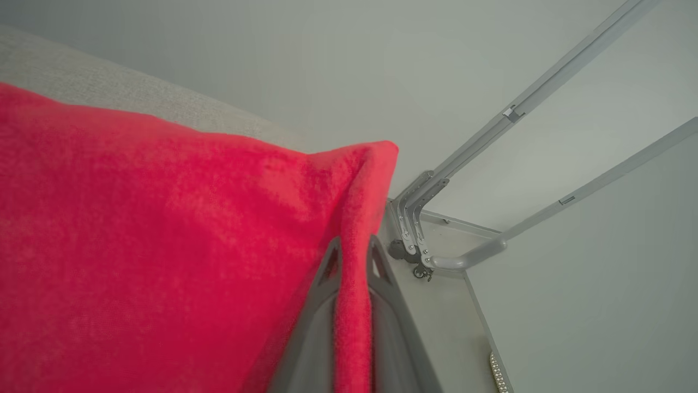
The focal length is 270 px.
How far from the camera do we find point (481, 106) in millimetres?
692

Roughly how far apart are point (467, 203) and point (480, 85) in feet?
1.66

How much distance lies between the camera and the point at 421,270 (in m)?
0.92

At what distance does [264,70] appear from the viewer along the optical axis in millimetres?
530

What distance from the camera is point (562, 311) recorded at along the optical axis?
27.52 inches

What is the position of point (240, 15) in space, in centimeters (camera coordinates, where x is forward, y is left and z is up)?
(44.9, 18.0, 34.2)

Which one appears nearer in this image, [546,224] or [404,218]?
[546,224]

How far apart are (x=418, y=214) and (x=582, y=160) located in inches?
21.76

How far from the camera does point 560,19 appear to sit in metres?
0.54

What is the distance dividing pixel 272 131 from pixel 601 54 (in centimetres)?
80.5

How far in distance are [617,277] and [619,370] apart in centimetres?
21.0

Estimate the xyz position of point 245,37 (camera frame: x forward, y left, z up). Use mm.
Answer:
(479, 183, 322)

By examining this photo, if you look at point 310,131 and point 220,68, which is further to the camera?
point 310,131

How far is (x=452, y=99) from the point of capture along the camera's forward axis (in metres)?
0.66

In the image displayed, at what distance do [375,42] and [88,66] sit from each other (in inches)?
18.23

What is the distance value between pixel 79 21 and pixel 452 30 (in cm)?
65.1

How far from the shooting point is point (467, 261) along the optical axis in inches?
38.28

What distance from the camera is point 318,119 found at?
64.4 cm

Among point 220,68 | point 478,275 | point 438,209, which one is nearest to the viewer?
point 220,68

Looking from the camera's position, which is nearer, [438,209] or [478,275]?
[478,275]

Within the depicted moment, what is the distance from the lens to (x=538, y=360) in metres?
0.70

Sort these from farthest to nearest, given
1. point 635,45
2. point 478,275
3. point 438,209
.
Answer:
point 438,209, point 478,275, point 635,45

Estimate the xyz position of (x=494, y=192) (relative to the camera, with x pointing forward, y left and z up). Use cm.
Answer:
(100.3, -54.7, 9.2)
